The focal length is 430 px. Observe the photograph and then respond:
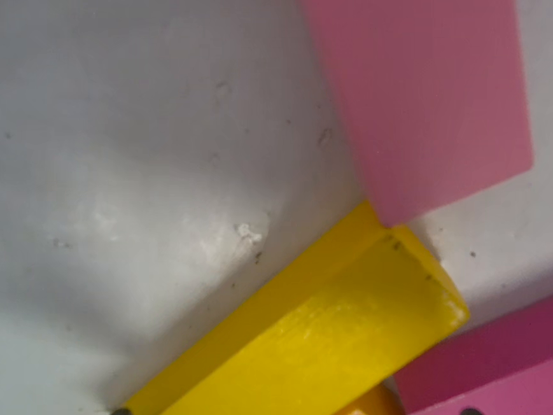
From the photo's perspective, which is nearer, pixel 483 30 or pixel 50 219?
pixel 483 30

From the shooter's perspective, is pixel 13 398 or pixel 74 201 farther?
pixel 13 398

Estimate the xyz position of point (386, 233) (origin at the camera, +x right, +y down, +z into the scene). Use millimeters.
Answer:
(20, 4, 77)

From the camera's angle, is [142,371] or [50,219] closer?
[50,219]

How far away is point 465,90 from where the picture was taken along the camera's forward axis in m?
0.063

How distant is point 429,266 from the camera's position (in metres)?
0.082

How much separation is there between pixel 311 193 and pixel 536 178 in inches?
1.89

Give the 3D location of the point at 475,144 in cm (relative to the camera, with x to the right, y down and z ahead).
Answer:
(3.2, -1.0, 6.8)

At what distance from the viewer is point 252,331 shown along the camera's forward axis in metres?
0.090

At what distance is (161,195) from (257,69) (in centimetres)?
3.0

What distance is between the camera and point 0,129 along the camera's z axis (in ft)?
0.256

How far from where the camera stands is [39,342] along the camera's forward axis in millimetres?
104

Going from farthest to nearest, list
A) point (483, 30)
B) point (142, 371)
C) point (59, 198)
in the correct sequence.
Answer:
point (142, 371) > point (59, 198) > point (483, 30)

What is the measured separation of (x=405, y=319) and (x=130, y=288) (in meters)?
0.060

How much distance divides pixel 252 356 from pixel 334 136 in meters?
0.045

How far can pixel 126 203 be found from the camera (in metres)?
0.087

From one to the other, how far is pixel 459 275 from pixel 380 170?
0.046m

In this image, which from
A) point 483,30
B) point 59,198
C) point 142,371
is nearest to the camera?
point 483,30

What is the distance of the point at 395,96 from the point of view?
6.4 centimetres

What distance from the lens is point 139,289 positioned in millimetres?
98

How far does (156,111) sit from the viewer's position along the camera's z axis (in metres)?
0.078

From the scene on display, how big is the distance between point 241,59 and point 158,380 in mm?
75

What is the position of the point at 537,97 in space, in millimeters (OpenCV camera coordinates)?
(50, -20, 79)
